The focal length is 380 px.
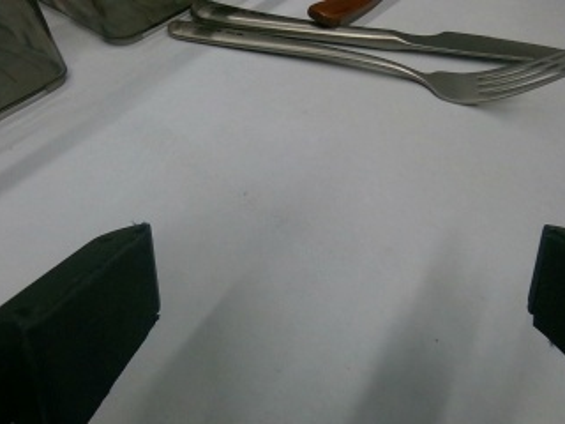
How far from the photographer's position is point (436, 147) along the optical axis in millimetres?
162

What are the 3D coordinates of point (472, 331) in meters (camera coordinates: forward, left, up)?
(0.117, -0.060, -0.038)

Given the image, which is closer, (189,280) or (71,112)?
(189,280)

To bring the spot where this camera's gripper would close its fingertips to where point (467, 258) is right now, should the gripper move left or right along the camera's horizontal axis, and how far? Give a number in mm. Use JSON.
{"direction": "right", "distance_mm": 48}

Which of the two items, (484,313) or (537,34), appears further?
(537,34)

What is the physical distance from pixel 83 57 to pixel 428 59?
6.63 inches

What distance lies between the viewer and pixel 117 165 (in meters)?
0.15

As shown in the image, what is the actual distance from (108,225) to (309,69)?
0.12 m

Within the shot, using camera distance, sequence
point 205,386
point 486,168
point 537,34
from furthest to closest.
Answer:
point 537,34, point 486,168, point 205,386

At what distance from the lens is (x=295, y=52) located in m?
0.19

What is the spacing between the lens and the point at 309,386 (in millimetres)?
106

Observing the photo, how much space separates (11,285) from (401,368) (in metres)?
0.12

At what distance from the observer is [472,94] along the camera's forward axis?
0.18 meters

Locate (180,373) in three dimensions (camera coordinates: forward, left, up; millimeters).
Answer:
(107, 28, -45)

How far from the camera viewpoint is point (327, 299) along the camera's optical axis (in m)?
0.12

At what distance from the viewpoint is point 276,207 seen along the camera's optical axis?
0.459 ft

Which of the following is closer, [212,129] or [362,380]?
[362,380]

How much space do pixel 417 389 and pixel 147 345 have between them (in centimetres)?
7.8

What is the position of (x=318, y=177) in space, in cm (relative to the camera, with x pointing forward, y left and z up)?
(14.9, -1.4, 1.3)

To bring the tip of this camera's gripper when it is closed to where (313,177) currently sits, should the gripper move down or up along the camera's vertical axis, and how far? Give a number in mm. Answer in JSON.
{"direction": "up", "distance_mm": 21}

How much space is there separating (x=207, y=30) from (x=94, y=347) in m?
0.17

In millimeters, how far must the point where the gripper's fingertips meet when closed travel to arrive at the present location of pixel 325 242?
20

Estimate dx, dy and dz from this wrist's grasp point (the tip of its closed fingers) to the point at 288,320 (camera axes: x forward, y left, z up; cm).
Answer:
(0.4, 1.6, -2.5)

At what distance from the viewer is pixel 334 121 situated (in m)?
0.17

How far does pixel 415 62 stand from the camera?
19.4cm

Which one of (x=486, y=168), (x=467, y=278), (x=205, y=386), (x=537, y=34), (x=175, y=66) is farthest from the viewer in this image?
(x=537, y=34)
